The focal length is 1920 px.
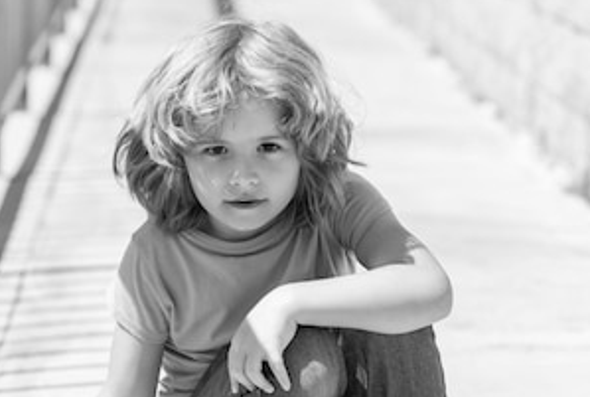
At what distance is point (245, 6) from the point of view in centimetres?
1379

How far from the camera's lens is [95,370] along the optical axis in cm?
474

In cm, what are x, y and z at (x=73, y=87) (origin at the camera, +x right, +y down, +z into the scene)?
(-111, -55, 961)

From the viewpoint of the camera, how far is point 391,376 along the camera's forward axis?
3156mm

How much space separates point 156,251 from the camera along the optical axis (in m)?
3.32

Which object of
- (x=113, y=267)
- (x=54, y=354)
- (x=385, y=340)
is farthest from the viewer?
(x=113, y=267)

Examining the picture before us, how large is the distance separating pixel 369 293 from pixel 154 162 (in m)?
0.50

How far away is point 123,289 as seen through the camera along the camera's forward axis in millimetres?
3304

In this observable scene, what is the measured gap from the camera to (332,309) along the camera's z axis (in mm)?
3097

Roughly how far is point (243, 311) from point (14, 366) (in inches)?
60.8

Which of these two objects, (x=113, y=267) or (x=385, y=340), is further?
(x=113, y=267)

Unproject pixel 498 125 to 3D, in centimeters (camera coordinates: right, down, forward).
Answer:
(94, -34, 890)

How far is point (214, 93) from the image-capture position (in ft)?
10.4

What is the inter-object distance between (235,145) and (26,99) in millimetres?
5429

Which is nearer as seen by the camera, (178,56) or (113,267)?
(178,56)

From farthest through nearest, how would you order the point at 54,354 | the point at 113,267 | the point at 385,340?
the point at 113,267
the point at 54,354
the point at 385,340

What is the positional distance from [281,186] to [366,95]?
21.5ft

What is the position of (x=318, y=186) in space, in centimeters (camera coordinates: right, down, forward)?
(4, -2, 330)

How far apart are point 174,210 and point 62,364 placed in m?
1.54

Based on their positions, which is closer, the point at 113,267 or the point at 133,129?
the point at 133,129

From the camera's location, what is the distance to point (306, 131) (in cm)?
321

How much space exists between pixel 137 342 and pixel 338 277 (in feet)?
1.21

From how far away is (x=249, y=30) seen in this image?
3288mm
